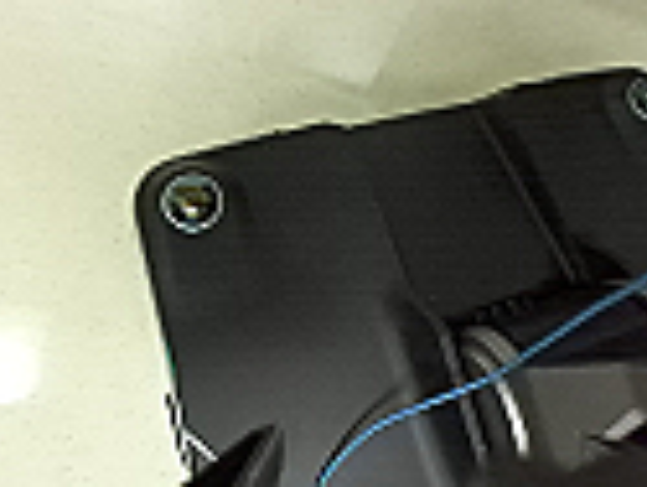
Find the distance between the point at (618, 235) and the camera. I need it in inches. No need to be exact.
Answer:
The point at (618, 235) sits about 19 in away.
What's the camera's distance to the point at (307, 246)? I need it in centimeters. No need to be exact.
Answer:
Looks like 45 cm.
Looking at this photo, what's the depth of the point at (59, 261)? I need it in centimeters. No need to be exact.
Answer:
Estimated at 69 cm.
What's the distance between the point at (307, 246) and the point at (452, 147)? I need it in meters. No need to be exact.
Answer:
It's about 0.22 m.
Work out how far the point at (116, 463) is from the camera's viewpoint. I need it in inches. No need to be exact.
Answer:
Depth: 26 in.
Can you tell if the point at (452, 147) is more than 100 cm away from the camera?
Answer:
no
